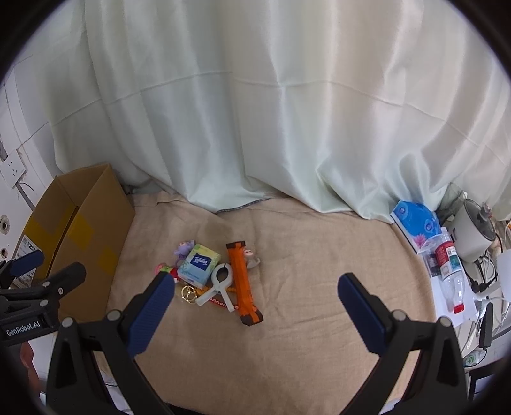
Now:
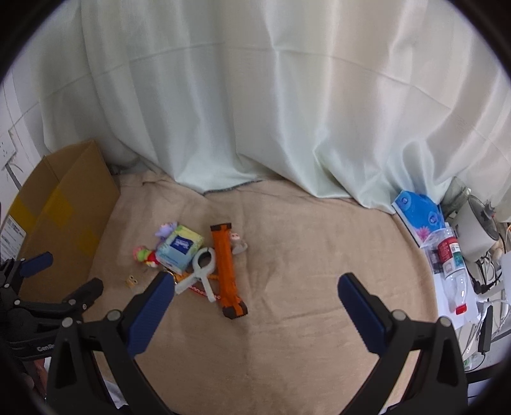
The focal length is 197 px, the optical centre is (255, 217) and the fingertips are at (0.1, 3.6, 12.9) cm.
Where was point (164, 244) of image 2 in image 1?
[185, 262]
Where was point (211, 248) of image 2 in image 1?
[228, 264]
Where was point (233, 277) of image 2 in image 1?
[248, 289]
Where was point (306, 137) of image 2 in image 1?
[309, 158]
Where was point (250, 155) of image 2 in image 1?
[258, 177]
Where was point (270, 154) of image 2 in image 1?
[277, 176]
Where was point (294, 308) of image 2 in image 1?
[303, 314]
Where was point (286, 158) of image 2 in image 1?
[291, 179]
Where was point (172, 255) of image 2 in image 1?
[193, 272]
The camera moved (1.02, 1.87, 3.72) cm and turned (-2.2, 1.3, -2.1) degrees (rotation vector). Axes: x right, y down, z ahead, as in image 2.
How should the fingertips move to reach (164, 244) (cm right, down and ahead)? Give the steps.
In image 1: (185, 262)
Lens distortion: too large to triangulate
Depth ~ 28.7 cm
Right of the camera ~ -14.4 cm
Down from the camera ~ 4.3 cm
From the fingertips = (right, down, depth) - fingertips = (-14.4, 4.3, 28.7) - (0.1, 3.6, 12.9) = (-14.5, 0.7, 15.8) cm
Would closing now pinch that exact spot? no
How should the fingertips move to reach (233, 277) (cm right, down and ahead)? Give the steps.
In image 1: (248, 289)
Lens distortion: small
Without the rotation = (248, 289) rotated by (2.2, -1.3, 2.1) degrees = (241, 280)
Shift in x = 241 - 233 = 8 px, too small to triangulate
Depth ~ 27.0 cm
Right of the camera ~ -3.2 cm
Down from the camera ~ 8.6 cm
From the fingertips = (right, down, depth) - fingertips = (-3.2, 8.6, 27.0) - (0.1, 3.6, 12.9) = (-3.3, 5.0, 14.1) cm
Would closing now pinch that exact spot? no
